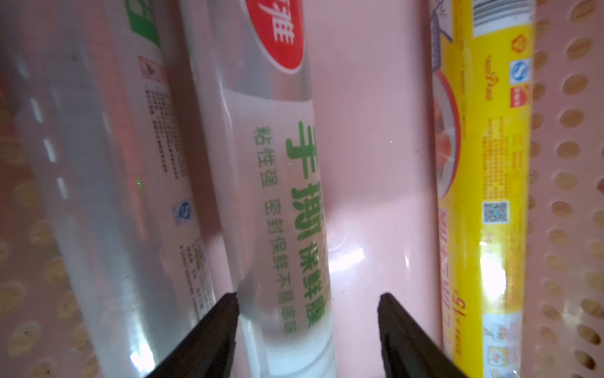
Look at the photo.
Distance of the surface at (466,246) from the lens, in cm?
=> 11.9 cm
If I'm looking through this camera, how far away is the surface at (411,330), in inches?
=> 2.8 in
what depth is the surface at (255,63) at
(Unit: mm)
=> 70 mm
